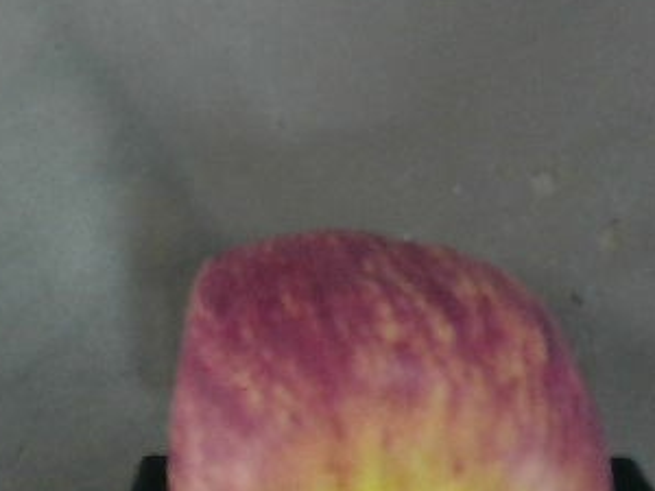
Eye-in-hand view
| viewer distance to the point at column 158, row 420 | 16.8 centimetres |
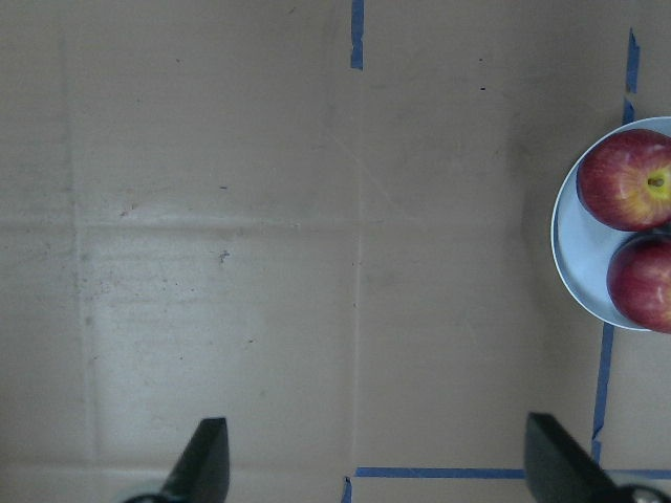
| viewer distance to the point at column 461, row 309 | 43.9 centimetres |
